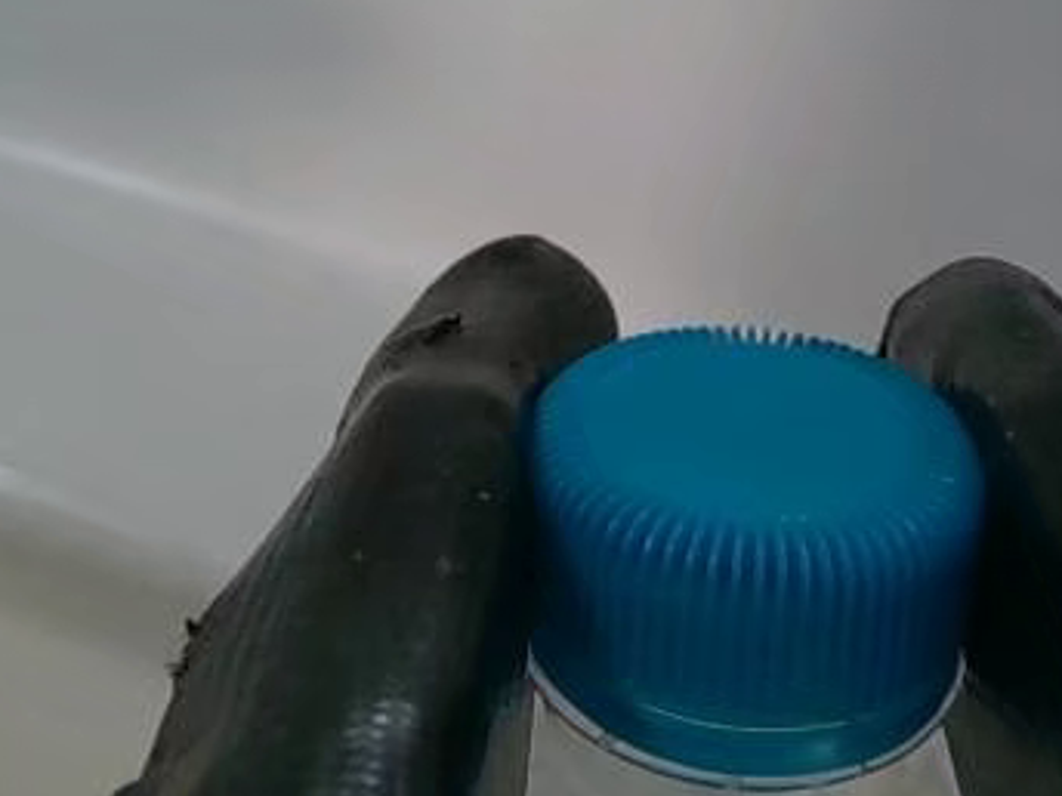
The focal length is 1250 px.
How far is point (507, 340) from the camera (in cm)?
8.4
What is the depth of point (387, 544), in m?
0.06
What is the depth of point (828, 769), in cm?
7.3
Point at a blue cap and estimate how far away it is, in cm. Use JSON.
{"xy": [760, 501], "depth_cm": 7.0}
